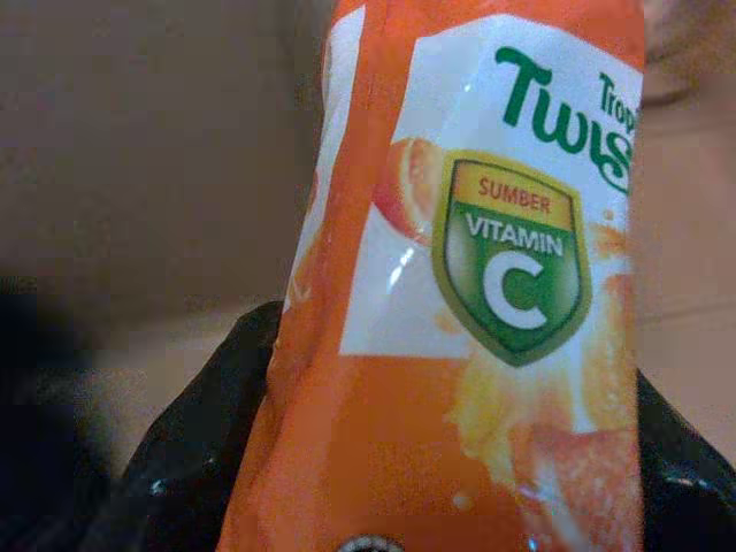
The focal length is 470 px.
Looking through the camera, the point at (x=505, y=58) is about 6.6cm away.
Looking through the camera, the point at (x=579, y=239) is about 6.6cm away.
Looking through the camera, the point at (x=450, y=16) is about 6.9cm away.
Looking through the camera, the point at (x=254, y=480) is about 6.0cm away.
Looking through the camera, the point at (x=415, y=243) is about 6.1cm away.
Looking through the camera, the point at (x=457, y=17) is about 6.8cm away.
